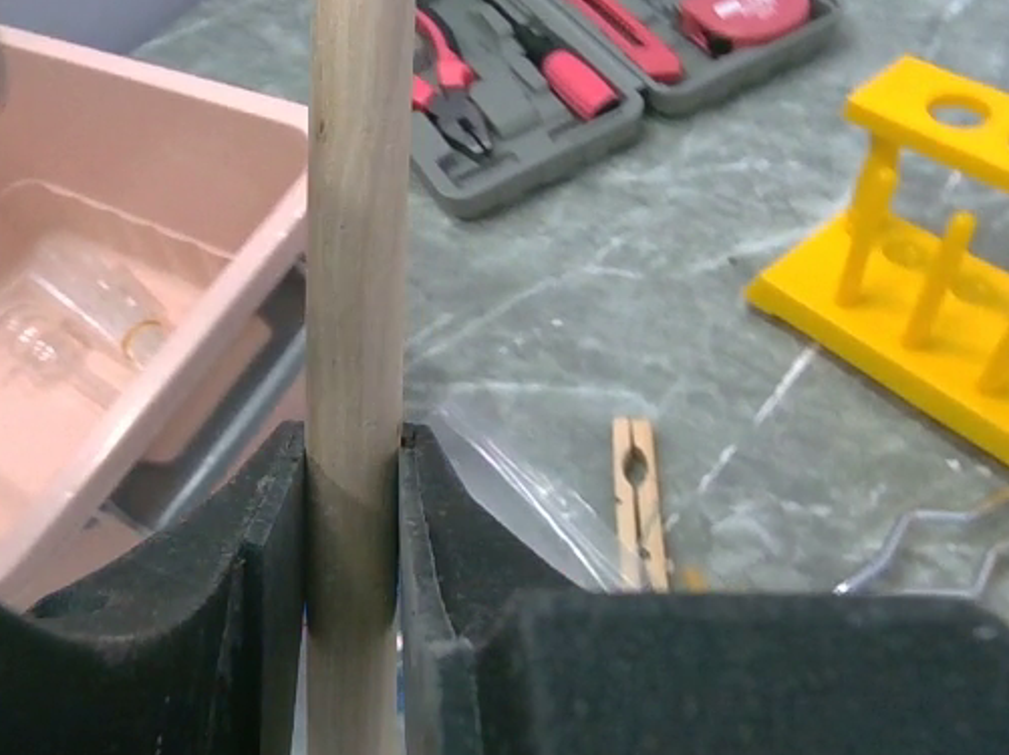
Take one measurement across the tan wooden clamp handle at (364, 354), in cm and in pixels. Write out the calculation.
Real size ≈ 1.3 cm
Edges: (307, 353), (401, 355)
Size in pixels = √((401 - 307)² + (355 - 353)²) = 94 px
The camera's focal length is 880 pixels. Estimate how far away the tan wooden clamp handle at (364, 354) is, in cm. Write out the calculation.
Distance from the camera = focal length · real size / size in pixels = 880 · 1.3 / 94 = 12.2 cm
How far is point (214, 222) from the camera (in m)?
0.42
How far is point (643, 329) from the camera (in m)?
0.41
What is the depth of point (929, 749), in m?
0.03
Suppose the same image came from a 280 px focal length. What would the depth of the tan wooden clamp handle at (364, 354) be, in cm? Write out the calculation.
Distance from the camera = focal length · real size / size in pixels = 280 · 1.3 / 94 = 3.9 cm
